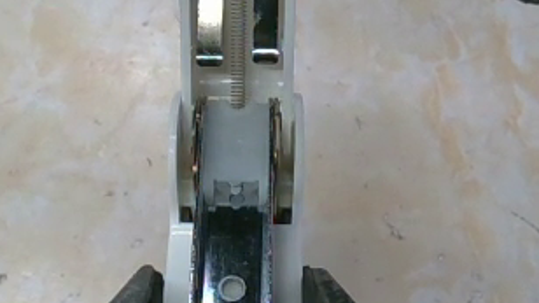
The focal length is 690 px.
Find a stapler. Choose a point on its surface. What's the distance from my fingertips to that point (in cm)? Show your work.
Where the fingertips would meet: pixel (241, 288), depth ≈ 14.9 cm
Stapler: pixel (233, 119), depth ≈ 14.0 cm
Ahead = object depth - fingertip depth = 14.0 - 14.9 = -0.9 cm
Right of the fingertips ≈ -0.1 cm
Down from the fingertips ≈ -3.5 cm
Straight-line distance = sqrt(ahead^2 + right^2 + down^2) = sqrt((-0.9)^2 + (-0.1)^2 + (-3.5)^2) = 3.6 cm
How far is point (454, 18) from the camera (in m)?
0.298
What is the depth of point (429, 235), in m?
0.267
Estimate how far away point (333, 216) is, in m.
0.267
